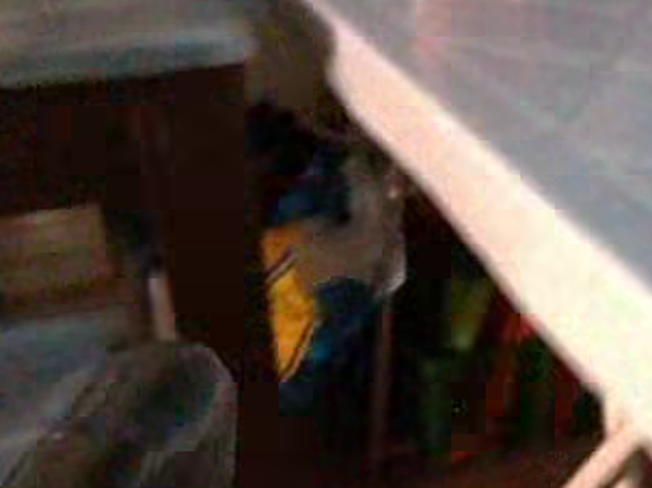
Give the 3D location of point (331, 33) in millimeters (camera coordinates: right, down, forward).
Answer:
(5, -114, 500)

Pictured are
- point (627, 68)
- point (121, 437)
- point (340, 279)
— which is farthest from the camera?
point (340, 279)

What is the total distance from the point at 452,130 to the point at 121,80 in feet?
0.654

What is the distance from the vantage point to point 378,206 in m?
0.872

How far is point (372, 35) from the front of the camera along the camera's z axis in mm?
463

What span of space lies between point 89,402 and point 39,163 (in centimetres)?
42.5

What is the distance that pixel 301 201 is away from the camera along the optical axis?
910mm

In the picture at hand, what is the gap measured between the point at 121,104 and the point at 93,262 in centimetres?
59.0

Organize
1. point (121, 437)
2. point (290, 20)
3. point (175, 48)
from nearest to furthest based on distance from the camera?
1. point (121, 437)
2. point (175, 48)
3. point (290, 20)

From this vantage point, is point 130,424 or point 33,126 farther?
point 33,126

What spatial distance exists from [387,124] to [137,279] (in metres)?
0.659

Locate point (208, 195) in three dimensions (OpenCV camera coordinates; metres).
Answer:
(-0.065, -0.027, 0.521)

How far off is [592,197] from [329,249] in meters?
0.588

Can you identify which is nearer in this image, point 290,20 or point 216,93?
point 216,93

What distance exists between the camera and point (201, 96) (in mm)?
487

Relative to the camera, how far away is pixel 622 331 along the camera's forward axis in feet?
0.740

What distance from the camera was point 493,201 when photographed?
12.04 inches

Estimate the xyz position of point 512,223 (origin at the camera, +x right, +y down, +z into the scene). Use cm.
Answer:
(6.3, -0.7, 29.0)

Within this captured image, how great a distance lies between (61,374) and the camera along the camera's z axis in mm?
963

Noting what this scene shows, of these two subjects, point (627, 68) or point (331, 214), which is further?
point (331, 214)

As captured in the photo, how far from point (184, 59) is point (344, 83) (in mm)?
81

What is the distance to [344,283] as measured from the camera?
0.851 m

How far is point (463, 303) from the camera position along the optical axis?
0.961m
